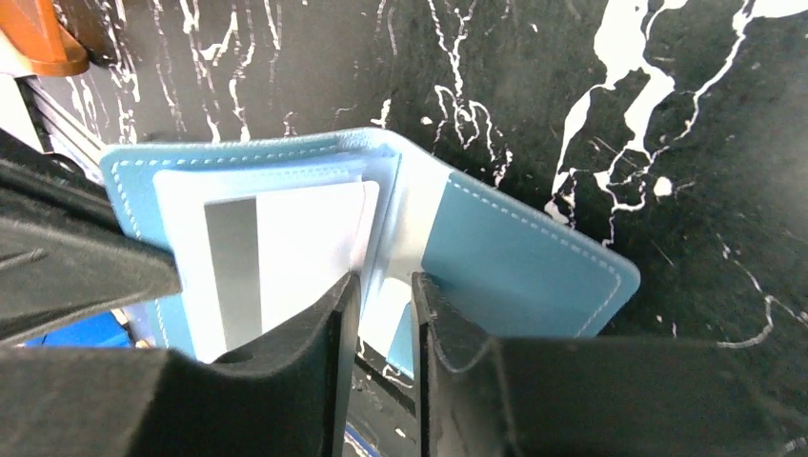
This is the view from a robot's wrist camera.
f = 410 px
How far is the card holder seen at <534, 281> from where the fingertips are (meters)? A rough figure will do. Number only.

0.05

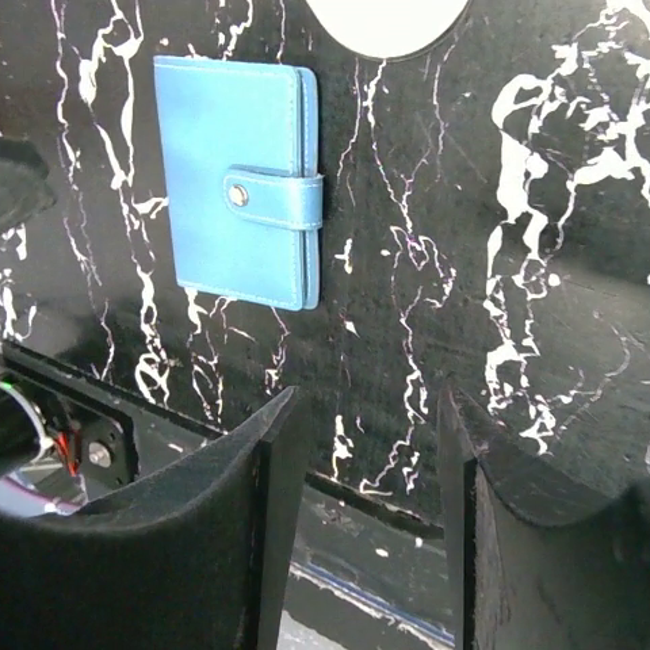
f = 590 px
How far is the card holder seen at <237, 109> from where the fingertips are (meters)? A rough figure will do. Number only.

0.15

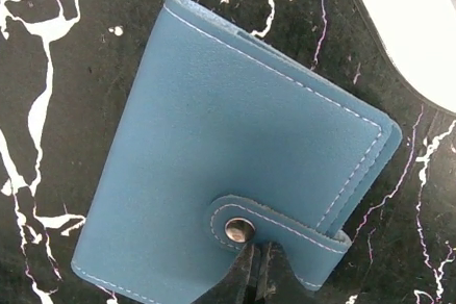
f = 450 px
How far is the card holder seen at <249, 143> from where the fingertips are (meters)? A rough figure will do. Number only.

0.04

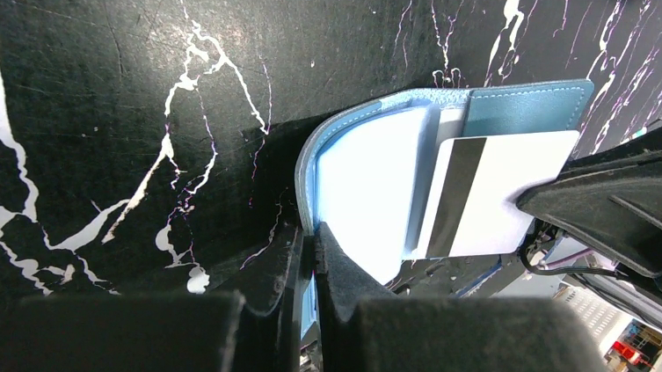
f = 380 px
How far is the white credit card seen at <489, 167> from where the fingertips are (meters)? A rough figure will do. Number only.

0.08

